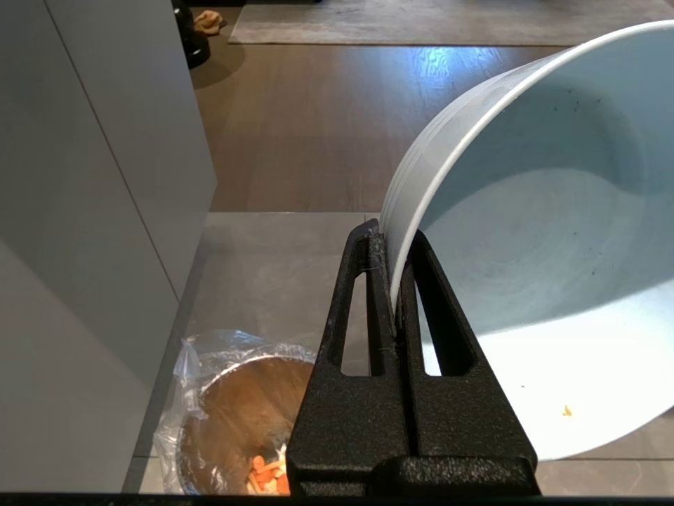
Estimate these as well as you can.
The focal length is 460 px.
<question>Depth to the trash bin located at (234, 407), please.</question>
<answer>Looks like 57.2cm.</answer>
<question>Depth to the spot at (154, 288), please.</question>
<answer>Looks like 73.3cm.</answer>
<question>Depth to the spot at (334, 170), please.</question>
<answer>Looks like 126.7cm.</answer>
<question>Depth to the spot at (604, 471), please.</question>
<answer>Looks like 73.3cm.</answer>
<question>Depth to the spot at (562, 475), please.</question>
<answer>Looks like 73.0cm.</answer>
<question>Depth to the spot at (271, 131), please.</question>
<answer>Looks like 139.4cm.</answer>
